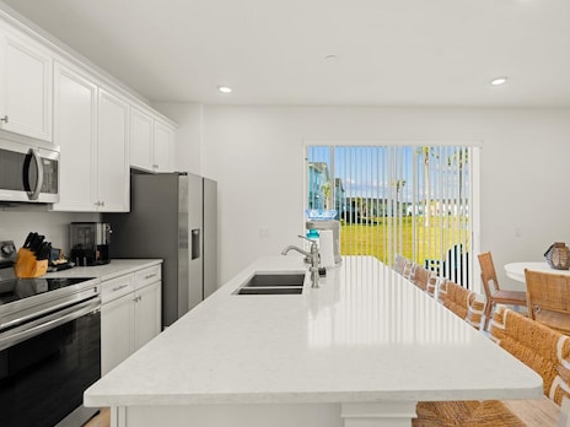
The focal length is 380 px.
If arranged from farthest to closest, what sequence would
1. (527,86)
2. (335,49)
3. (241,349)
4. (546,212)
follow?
1. (546,212)
2. (527,86)
3. (335,49)
4. (241,349)

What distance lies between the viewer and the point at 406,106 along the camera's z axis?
4.50 meters

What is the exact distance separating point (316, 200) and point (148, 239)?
212 cm

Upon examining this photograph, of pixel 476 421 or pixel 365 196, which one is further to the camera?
pixel 365 196

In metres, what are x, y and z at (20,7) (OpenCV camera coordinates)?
(-1.67, -1.32, 2.59)

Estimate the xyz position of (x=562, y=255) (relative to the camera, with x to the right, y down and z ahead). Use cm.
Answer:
(245, 38, 308)

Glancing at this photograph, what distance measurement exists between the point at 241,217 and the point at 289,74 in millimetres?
1881

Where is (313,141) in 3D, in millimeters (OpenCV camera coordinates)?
(373, -891, 4629)

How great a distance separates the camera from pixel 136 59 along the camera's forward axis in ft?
10.9

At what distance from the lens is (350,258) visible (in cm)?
318

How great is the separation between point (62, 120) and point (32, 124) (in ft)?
0.93

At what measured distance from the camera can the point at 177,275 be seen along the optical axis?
3.51m

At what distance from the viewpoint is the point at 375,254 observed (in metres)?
4.86

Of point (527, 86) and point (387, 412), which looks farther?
point (527, 86)

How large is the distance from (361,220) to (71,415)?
3.56 metres

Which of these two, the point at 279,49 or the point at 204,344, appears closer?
the point at 204,344

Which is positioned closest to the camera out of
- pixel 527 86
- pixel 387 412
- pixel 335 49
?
pixel 387 412

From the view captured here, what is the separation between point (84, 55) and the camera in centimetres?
335

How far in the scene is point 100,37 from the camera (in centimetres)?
294

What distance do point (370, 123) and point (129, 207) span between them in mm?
2873

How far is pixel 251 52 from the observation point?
3078mm

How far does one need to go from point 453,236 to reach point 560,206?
1.37 meters

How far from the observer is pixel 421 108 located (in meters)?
4.55
